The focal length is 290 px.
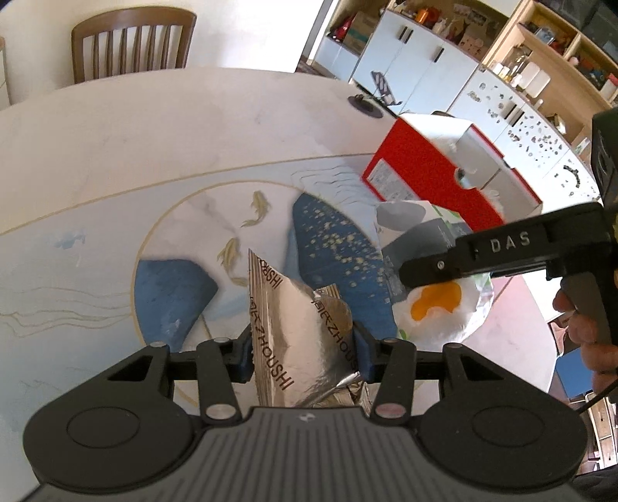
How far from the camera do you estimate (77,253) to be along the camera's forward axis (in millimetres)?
194

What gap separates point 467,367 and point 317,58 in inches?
130.52

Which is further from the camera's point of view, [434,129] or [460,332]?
[434,129]

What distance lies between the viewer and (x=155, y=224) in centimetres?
23.9

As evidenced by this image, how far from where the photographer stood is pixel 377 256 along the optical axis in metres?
0.31

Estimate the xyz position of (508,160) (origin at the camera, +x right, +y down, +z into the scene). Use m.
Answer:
(1.343, -0.655, 1.508)

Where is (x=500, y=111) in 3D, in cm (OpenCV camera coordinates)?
(128.9, -98.4, 143.0)

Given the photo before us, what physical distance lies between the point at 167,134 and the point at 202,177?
3.63 inches

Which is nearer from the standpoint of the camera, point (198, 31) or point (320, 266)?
point (320, 266)

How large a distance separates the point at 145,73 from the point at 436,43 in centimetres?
216.6

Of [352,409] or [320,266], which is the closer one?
[352,409]

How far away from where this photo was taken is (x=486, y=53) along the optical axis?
131.8 centimetres

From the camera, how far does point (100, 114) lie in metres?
0.29

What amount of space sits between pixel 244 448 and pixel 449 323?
0.16 metres

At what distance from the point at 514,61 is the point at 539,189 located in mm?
998

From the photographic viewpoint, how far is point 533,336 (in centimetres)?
35.0

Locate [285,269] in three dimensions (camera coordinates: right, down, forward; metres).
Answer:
(-0.019, 0.010, 0.262)

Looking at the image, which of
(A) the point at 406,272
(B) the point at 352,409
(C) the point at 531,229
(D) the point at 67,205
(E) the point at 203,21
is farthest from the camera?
(E) the point at 203,21

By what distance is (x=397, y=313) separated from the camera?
19.2 centimetres

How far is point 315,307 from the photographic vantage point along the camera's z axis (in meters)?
0.13

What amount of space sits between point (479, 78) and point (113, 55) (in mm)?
2100

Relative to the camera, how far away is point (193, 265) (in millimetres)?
233

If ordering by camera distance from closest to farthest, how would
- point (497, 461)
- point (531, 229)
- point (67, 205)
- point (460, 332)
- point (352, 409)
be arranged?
point (497, 461) → point (352, 409) → point (531, 229) → point (460, 332) → point (67, 205)
